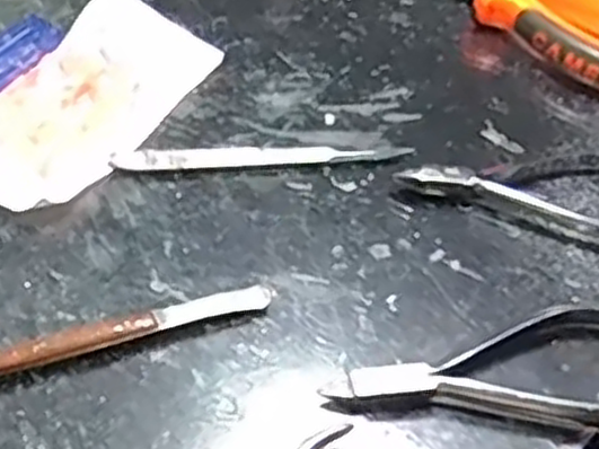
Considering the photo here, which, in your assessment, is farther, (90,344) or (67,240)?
(67,240)

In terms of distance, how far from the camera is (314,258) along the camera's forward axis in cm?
36.3

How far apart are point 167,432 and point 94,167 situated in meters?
0.13

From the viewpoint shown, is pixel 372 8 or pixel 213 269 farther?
pixel 372 8

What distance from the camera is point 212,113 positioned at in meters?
0.41

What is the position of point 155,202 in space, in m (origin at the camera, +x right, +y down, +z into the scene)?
(-0.063, -0.010, 0.372)

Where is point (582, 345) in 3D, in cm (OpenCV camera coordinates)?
(10.9, 4.7, 35.1)

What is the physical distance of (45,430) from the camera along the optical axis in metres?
0.29

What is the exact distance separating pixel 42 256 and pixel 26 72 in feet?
0.37

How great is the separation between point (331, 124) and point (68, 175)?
128 mm

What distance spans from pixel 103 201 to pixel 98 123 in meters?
0.05

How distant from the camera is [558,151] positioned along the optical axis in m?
0.42

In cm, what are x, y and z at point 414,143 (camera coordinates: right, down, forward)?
(5.4, -3.8, 41.6)

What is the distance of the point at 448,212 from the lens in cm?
38.8

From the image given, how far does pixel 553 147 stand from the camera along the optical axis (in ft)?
1.40

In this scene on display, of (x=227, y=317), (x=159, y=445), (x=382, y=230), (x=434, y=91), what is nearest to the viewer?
(x=159, y=445)

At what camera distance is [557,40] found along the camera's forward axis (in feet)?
1.49

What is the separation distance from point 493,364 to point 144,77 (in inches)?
8.31

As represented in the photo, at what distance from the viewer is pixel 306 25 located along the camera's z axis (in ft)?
1.53

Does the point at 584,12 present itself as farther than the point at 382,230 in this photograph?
Yes

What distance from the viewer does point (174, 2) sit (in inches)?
18.44

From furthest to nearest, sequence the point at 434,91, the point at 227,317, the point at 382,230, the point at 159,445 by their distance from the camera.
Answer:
the point at 434,91 → the point at 382,230 → the point at 227,317 → the point at 159,445
